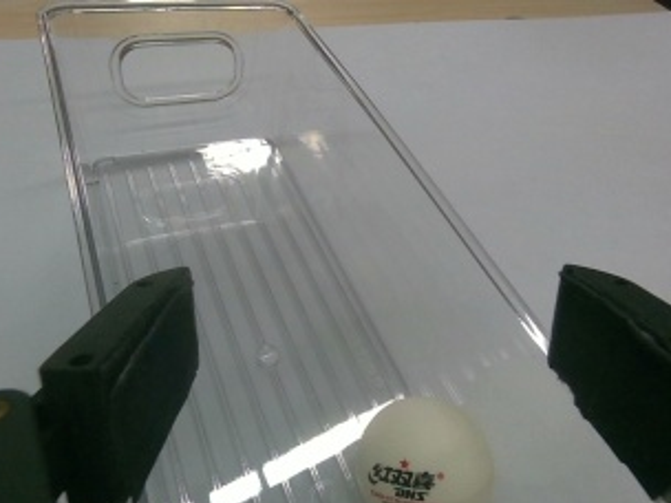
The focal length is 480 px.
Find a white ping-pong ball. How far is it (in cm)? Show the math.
Pixel: (427, 464)
Edge pixels: (352, 463), (493, 463)
Size in pixels = 493 - 352 = 141 px
Physical size ≈ 4.0 cm
Distance from the camera = focal length × physical size / size in pixels = 480 × 4.0 / 141 = 13.6 cm
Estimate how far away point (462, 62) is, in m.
0.354
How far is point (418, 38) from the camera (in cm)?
36.5
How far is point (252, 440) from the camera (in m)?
0.165
